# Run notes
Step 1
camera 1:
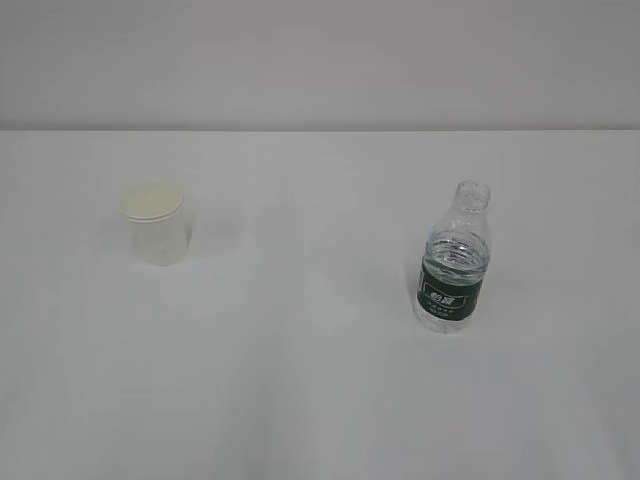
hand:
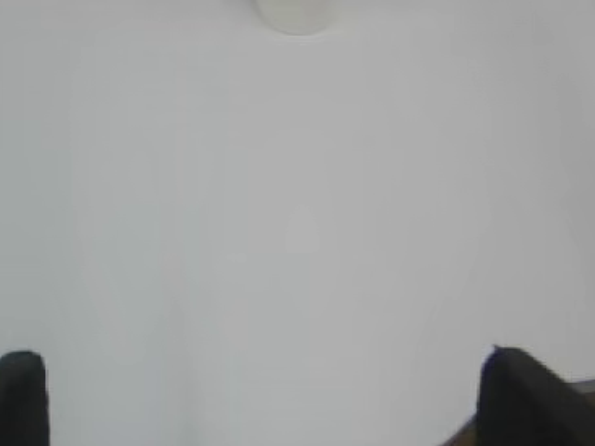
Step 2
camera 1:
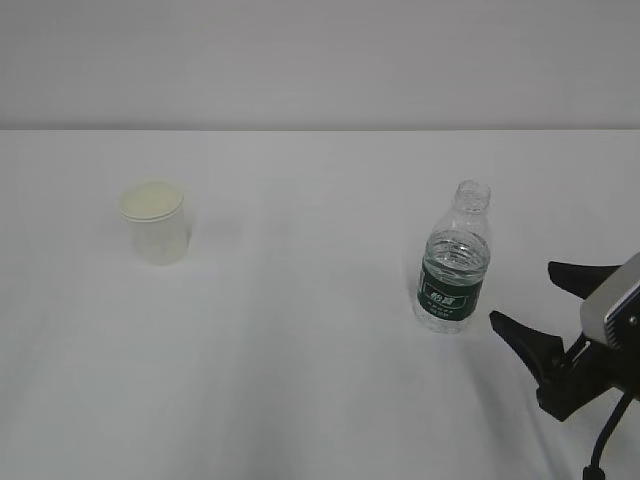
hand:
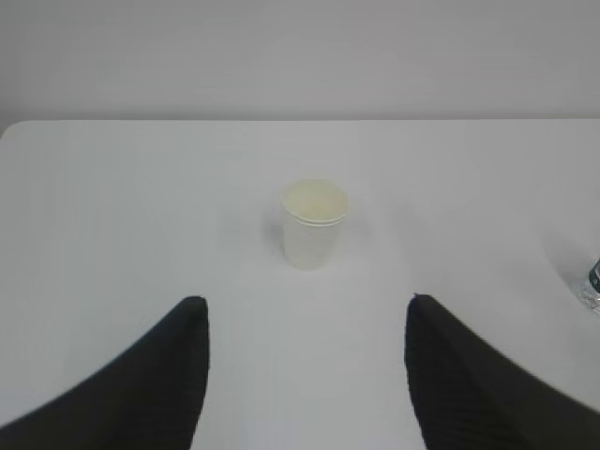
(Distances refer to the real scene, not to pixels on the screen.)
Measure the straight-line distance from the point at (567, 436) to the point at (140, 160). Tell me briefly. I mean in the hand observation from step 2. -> ~64.4 centimetres
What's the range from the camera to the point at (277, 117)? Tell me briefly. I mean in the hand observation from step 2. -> Roughly 76.9 centimetres.
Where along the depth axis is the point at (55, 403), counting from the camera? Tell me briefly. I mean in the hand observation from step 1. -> Around 36.0 centimetres.
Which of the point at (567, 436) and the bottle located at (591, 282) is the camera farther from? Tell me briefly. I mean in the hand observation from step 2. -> The bottle located at (591, 282) is more distant.
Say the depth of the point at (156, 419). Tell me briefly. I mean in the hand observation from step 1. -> Roughly 36.0 centimetres from the viewpoint.
